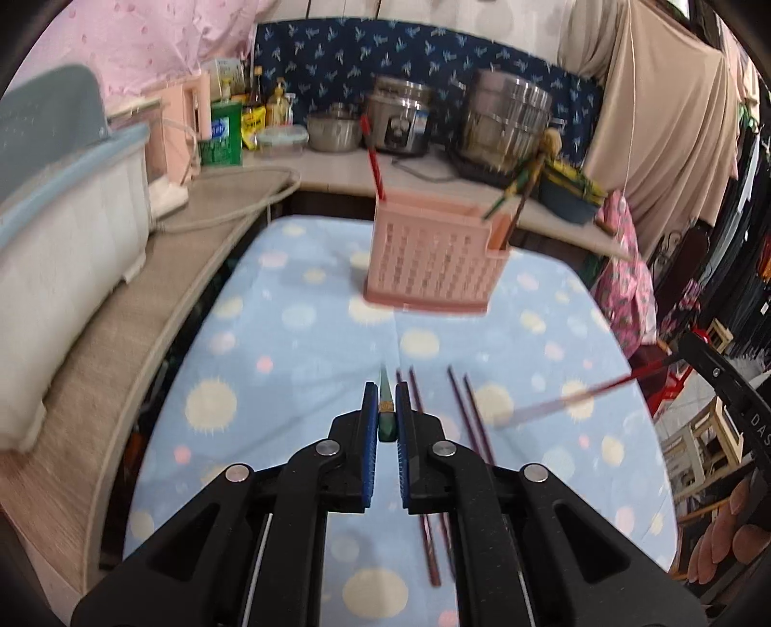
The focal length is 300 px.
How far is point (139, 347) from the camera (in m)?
0.22
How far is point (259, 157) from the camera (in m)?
0.72
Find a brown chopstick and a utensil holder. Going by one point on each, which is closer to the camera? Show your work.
Brown chopstick: pixel (427, 534), depth ≈ 20.8 cm
Utensil holder: pixel (432, 260), depth ≈ 36.0 cm
Depths: 20.8 < 36.0
Closer to the camera: brown chopstick
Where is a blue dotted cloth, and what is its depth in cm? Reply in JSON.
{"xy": [290, 345], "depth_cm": 33.8}
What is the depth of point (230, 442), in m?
0.24
